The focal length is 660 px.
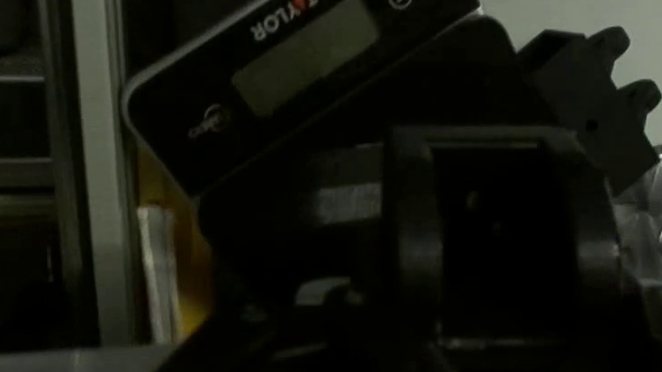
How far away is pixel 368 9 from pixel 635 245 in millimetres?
169

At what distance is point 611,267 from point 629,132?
0.639 ft

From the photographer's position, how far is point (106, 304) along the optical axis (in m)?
0.254

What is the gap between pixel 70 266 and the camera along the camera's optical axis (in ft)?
0.843

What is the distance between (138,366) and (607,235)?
12.6cm

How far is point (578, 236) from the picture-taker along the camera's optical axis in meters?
0.129

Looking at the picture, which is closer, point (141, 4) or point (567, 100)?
point (141, 4)

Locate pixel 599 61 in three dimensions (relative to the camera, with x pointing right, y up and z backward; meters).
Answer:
(0.120, 0.056, -0.291)

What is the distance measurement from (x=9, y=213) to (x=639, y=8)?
33.7 centimetres

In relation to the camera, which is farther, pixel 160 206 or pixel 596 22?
pixel 596 22

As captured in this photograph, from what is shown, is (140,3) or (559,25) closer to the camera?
(140,3)

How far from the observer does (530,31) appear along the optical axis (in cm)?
31.3

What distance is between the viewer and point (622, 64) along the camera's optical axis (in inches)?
12.74

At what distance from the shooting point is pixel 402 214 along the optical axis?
0.427ft

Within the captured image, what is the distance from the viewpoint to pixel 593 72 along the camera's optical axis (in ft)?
0.951

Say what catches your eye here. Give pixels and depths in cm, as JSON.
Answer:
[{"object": "black kitchen scale", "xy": [312, 43], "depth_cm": 26.1}]

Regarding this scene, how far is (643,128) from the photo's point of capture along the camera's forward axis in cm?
30.3

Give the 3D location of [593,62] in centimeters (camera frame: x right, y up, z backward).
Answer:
(11.6, 5.5, -28.9)
